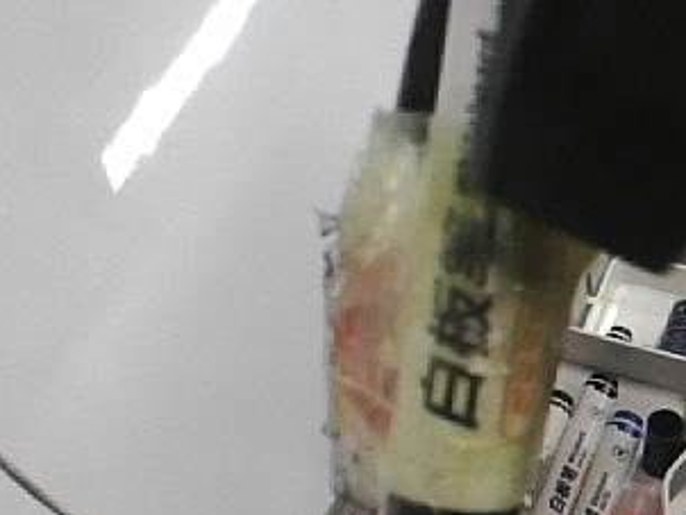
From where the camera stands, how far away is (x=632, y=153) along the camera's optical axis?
65 millimetres

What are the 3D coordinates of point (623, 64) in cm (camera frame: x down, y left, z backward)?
(-1.1, -1.6, -6.4)

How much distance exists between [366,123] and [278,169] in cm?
3.2

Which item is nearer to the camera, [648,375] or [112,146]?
[112,146]

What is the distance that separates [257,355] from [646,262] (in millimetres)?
205

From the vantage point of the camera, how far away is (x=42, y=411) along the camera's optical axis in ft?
0.789

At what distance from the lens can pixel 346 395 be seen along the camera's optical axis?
10.0 centimetres

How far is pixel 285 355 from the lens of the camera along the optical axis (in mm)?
273

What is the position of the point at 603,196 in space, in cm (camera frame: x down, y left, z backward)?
(-0.4, -1.6, -6.8)

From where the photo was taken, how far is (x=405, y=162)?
0.090 meters

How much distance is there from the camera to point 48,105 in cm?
25.6

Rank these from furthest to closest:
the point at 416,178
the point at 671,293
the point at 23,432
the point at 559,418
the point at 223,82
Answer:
1. the point at 671,293
2. the point at 559,418
3. the point at 223,82
4. the point at 23,432
5. the point at 416,178

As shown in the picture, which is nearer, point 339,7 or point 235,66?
point 235,66

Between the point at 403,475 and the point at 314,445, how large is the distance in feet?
0.590

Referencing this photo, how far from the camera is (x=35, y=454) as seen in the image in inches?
9.37

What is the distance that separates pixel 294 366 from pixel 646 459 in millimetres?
226

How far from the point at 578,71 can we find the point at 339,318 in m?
0.041

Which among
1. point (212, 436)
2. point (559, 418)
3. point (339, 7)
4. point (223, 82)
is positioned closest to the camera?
point (212, 436)

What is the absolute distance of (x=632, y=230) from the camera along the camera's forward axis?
0.068 metres

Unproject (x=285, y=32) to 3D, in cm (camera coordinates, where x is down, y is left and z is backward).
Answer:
(-5.7, 1.4, -29.3)

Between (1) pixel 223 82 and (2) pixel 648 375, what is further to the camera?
(2) pixel 648 375

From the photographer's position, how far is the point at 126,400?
0.821 feet
